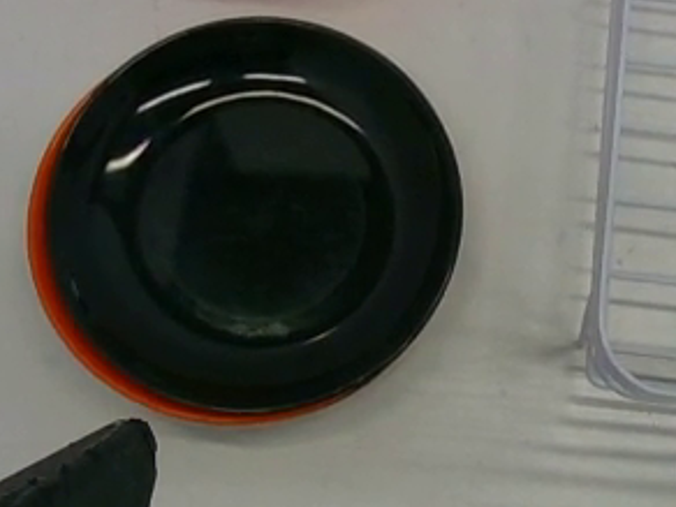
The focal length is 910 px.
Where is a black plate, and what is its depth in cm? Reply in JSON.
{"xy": [251, 195], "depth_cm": 34.1}
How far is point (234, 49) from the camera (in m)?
0.34
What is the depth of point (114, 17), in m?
0.38
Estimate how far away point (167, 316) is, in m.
0.33
